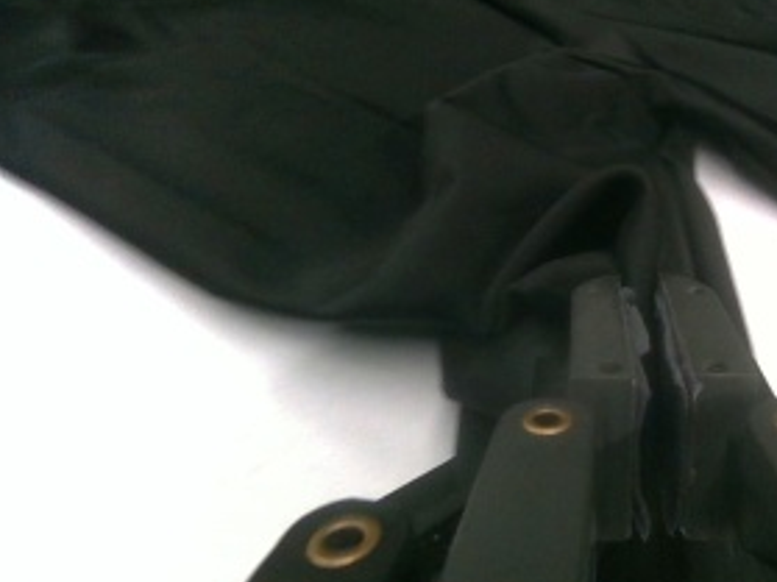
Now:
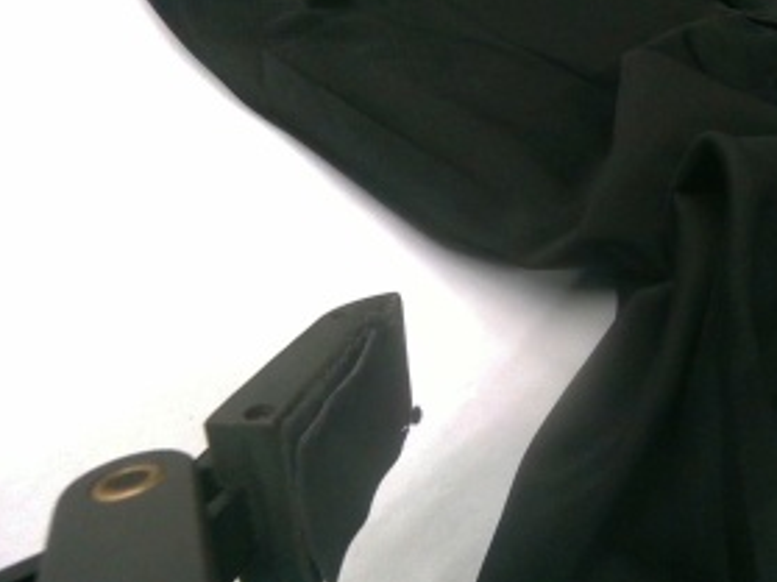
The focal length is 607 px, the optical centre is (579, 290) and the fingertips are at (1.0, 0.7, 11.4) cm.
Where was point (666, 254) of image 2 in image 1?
[480, 309]
